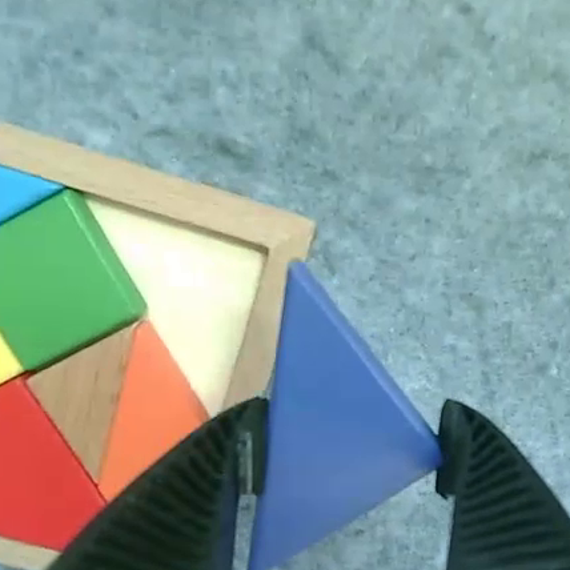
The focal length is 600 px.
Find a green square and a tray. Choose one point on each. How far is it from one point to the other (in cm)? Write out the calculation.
Green square: at (45, 272), depth: about 15.2 cm
Tray: at (159, 199), depth: about 15.0 cm
Difference across the image: about 3.4 cm
Depth difference = 15.2 - 15.0 = 0.2 cm
Straight-line distance = sqrt(difference across the image^2 + depth difference^2) = sqrt(3.4^2 + 0.2^2) = 3.4 cm
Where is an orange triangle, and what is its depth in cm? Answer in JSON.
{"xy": [153, 405], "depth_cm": 16.1}
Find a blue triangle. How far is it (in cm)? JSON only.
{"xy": [325, 384], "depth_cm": 10.7}
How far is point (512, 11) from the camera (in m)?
0.151
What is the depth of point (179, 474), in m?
0.098
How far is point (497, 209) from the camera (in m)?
0.162
